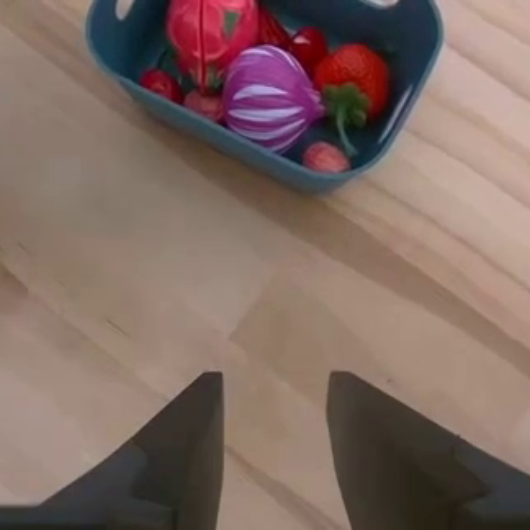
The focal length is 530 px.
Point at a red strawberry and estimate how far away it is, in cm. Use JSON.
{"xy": [323, 157], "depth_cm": 27.6}
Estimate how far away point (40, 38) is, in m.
0.315
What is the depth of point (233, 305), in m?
0.294
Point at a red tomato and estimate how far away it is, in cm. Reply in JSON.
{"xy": [308, 48], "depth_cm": 28.3}
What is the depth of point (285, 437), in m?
0.285
